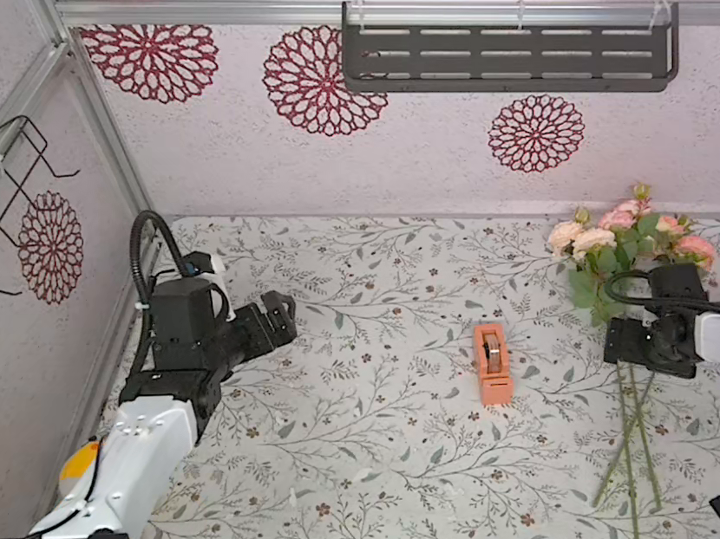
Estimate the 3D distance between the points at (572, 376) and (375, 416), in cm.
31.7
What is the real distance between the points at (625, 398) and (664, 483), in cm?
13.6
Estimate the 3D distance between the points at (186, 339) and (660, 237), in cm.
84.2
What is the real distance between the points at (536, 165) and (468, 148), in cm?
13.8
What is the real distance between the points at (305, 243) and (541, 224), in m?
0.449
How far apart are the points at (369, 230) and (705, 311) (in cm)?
66.8
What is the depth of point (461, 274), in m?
1.155
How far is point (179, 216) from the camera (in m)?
1.260
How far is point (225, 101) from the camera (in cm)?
108.1
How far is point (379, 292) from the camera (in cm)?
112.7
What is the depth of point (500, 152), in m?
1.184
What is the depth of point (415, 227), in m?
1.231
